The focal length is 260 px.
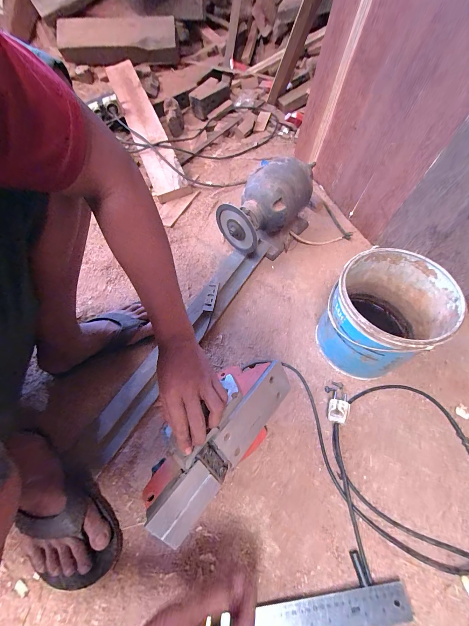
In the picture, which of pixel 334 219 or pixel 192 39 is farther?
pixel 192 39

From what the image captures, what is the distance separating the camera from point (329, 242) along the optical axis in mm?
720

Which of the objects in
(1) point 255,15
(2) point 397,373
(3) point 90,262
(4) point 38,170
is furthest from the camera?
(1) point 255,15

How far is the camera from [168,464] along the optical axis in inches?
14.05

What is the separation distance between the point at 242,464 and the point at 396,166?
0.72m

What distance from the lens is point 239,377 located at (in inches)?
17.30

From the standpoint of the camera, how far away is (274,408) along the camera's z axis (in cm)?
45.1

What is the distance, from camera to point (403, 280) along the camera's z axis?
499 mm

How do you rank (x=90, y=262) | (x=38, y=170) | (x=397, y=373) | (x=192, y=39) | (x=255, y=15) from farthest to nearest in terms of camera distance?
(x=255, y=15) → (x=192, y=39) → (x=90, y=262) → (x=397, y=373) → (x=38, y=170)

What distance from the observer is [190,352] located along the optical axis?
1.176 feet

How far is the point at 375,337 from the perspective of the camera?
38.2 centimetres

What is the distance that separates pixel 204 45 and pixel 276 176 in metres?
1.28

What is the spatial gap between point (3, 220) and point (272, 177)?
0.48 metres

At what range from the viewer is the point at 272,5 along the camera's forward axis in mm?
1264

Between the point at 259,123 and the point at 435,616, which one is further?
the point at 259,123

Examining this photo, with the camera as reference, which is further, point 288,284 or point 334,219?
point 334,219

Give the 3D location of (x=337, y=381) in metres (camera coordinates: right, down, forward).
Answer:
(0.207, 0.139, 0.523)

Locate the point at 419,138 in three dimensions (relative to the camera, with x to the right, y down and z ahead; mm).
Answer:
(402, -379, 564)

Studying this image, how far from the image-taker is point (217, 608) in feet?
0.90

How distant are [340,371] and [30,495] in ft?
1.84

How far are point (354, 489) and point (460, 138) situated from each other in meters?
0.65

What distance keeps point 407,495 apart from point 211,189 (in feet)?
2.99

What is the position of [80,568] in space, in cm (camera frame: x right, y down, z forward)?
(-22.2, 36.8, 37.4)
